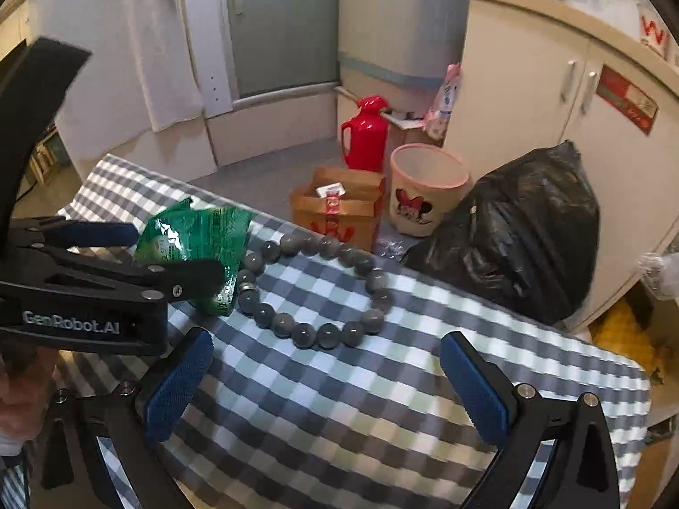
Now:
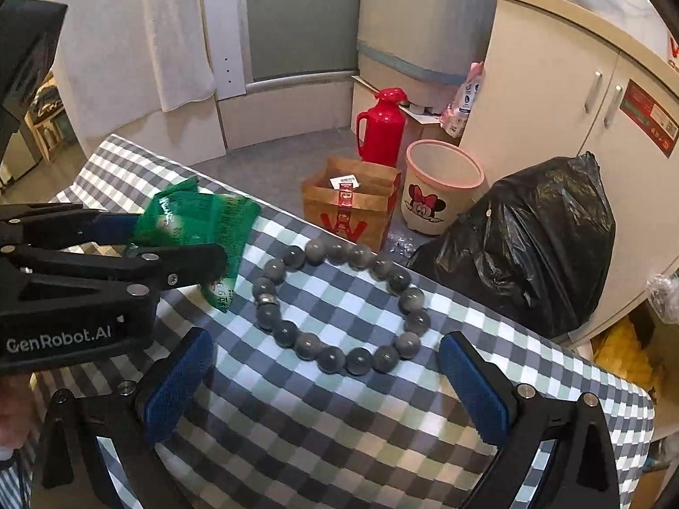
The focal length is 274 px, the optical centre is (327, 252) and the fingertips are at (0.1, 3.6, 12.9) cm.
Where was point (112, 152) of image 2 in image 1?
[108, 171]
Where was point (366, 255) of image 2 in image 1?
[334, 244]
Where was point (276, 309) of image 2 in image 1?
[255, 296]
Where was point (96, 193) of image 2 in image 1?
[95, 207]
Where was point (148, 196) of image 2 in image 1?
[143, 207]
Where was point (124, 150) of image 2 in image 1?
[120, 168]
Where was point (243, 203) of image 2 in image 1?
[232, 210]
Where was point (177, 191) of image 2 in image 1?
[171, 211]
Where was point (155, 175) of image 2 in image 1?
[149, 189]
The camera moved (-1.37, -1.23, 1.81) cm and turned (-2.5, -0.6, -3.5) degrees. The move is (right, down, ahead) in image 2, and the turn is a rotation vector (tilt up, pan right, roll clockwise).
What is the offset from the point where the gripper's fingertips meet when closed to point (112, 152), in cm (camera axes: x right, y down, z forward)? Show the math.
Match in image 1: (108, 171)
Lens distortion: too large to triangulate
Depth ≈ 19.6 cm
Right of the camera ≈ -21.4 cm
Down from the camera ≈ -9.9 cm
From the fingertips = (right, down, depth) − fingertips = (-21.4, -9.9, 19.6) − (0.1, 3.6, 12.9) = (-21.5, -13.5, 6.7) cm
Between the fingers? no
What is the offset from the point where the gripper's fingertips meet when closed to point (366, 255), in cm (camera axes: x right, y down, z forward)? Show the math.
Match in image 1: (334, 244)
Lens distortion: small
With the camera's turn undone = (334, 244) rotated by (2.5, 0.6, 3.5) degrees = (338, 233)
Disparity in x = 338 − 366 = -28 px
Pixels from centre = 338 − 327 = 11 px
Depth = (focal length × move right − pixels from centre × move ahead) / disparity = (274 × (-1.37) − 11 × 1.81) / (-28) = (-375.38 − 19.91) / (-28) = -395.29 / (-28) = 14.1 cm
Right of the camera = (x − centre x) × depth / focal length = (366 − 327) × 14.1 / 274 = 2.0 cm
Down from the camera = (y − centre y) × depth / focal length = (255 − 252) × 14.1 / 274 = 0.2 cm
From the fingertips = (right, down, depth) − fingertips = (2.0, 0.2, 14.1) − (0.1, 3.6, 12.9) = (1.9, -3.4, 1.2) cm
Between the fingers? no
